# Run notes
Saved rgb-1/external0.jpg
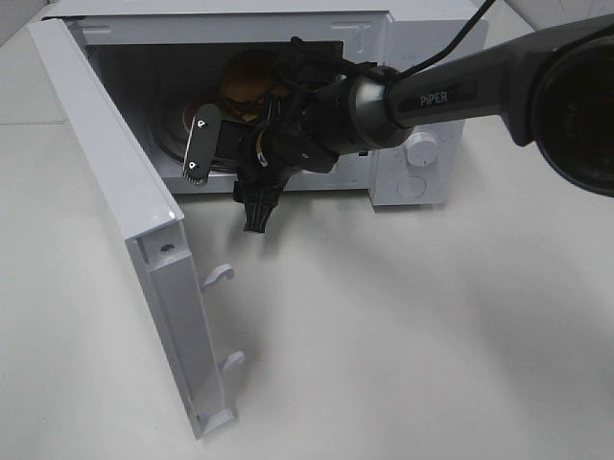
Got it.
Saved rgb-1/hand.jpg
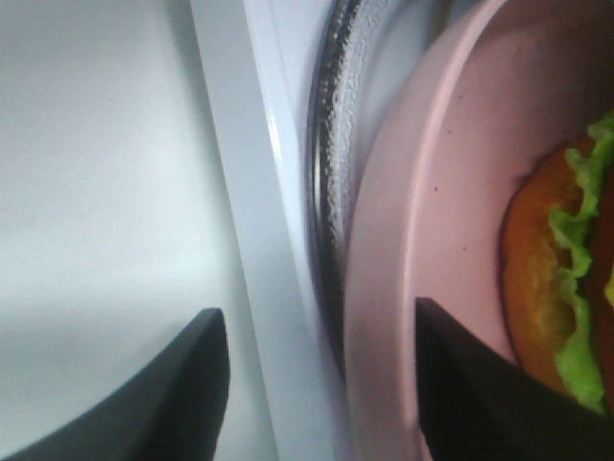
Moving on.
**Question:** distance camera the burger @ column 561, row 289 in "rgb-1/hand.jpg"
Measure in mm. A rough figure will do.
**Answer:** Approximately 131 mm.

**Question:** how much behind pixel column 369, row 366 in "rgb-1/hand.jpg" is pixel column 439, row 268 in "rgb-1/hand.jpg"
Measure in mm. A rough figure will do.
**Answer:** Around 43 mm deeper.

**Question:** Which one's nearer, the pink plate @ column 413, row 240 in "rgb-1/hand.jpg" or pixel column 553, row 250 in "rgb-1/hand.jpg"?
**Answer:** The pink plate @ column 413, row 240 in "rgb-1/hand.jpg" is the nearer one.

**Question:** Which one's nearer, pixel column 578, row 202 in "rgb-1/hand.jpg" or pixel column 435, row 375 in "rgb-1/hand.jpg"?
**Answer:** Pixel column 435, row 375 in "rgb-1/hand.jpg" is the nearer one.

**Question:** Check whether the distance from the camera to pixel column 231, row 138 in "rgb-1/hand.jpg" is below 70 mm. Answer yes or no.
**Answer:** No.

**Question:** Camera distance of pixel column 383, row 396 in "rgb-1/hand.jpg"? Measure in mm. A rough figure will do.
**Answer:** I'd estimate 94 mm.

